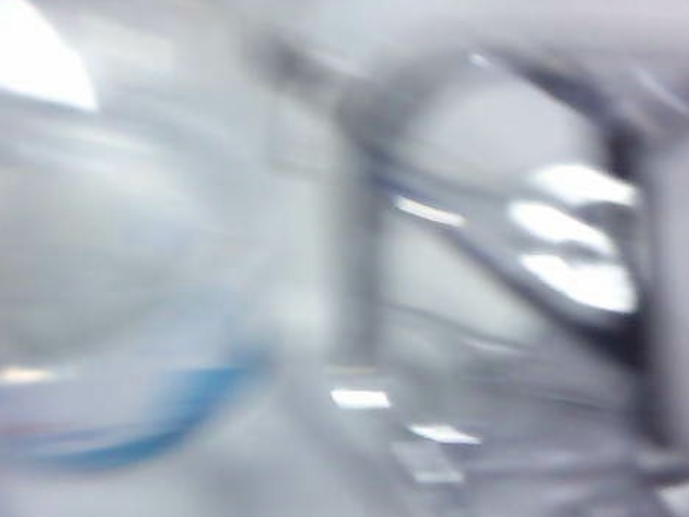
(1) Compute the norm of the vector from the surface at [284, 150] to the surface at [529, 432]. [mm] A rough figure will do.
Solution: 96
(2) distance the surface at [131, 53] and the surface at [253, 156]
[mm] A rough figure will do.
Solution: 51
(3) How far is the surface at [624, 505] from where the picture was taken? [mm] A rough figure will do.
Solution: 152
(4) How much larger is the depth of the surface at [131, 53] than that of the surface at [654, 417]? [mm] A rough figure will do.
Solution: 34
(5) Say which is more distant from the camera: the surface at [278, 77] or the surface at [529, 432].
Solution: surface at [278, 77]
